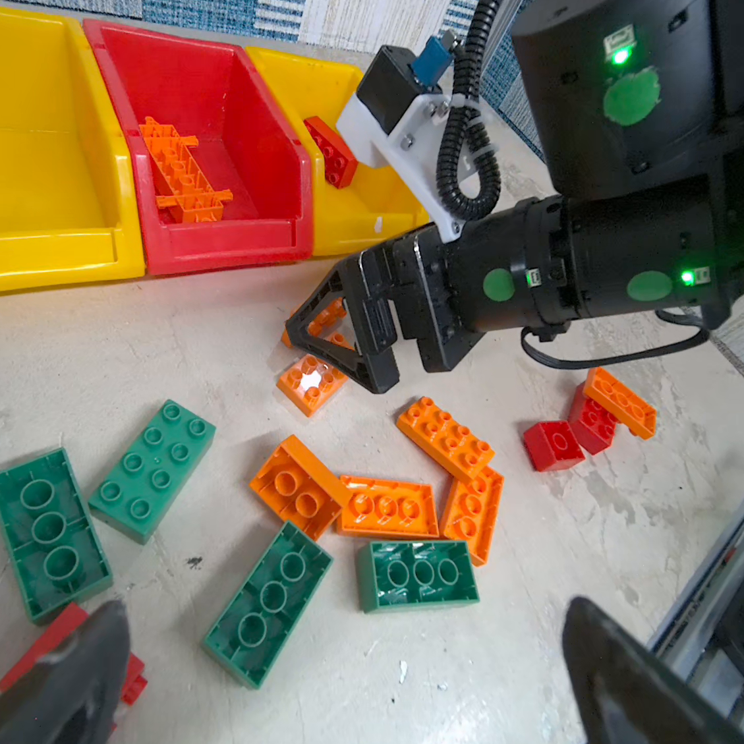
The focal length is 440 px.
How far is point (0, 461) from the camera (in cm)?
22.3
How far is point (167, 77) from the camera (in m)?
0.357
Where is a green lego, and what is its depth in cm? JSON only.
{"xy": [47, 527], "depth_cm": 20.1}
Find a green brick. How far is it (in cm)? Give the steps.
Location: (248, 634)
Opposite edges: (243, 586), (296, 622)
Size in the image = sqrt((296 - 243)^2 + (622 - 586)^2) = 64 px
Real size: about 3.1 cm
Distance from the camera = focal length * real size / size in the image = 440 * 3.1 / 64 = 21.3 cm
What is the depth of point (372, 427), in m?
0.314
